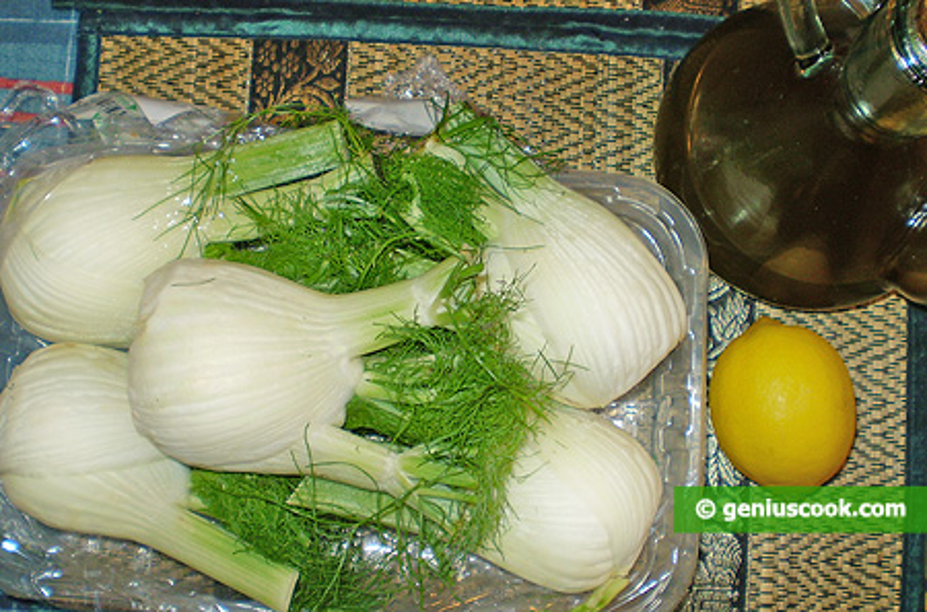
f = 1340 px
The yellow lemon — depth? Answer: 59.7 cm.
depth of the bunch of fennel at pixel [546, 507] Answer: 57.4 cm.
What's the actual width across the yellow lemon? Answer: 6.4 cm.
Measure the bunch of fennel at pixel [546, 507] for me, longest side. Answer: 15.6 cm.
